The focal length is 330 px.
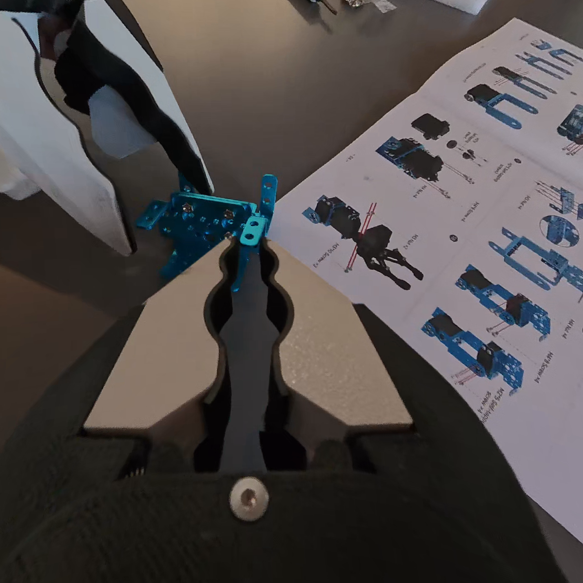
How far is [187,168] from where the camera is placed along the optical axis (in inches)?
6.56

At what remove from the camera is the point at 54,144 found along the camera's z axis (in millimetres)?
103

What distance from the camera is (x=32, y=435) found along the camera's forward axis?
0.06 meters

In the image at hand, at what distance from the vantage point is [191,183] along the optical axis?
173 mm

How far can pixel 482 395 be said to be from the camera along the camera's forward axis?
0.589 ft

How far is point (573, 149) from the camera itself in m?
0.26

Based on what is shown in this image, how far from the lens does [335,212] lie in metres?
0.21

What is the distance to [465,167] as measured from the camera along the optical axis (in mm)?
246

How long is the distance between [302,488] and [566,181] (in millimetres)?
304

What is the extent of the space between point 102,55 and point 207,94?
0.375 ft

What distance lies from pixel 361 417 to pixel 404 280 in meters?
0.14

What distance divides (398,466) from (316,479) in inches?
0.65

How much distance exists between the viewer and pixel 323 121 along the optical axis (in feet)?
0.81

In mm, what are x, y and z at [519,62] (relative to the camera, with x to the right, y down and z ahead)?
(205, -211, 313)

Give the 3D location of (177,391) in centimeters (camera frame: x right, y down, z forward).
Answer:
(-2.5, 2.1, 7.0)

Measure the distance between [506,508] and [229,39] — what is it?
344 mm

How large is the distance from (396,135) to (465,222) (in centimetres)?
8.4

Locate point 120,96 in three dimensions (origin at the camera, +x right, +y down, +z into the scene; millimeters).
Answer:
(-89, -101, 154)
